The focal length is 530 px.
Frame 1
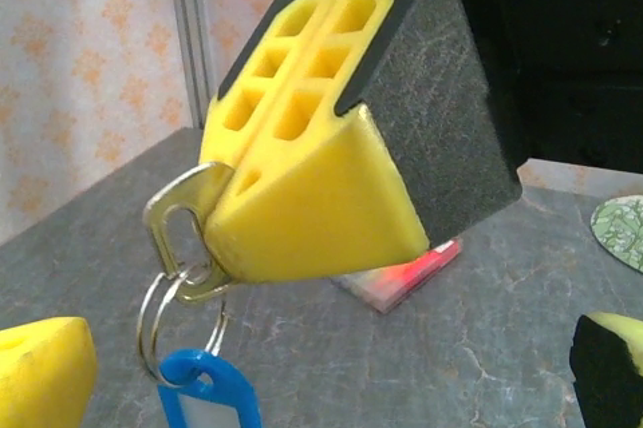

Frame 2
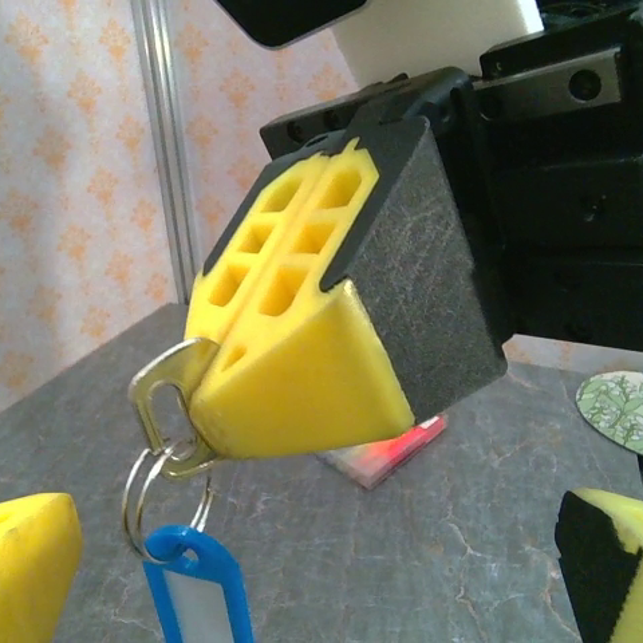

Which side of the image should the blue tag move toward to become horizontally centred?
right
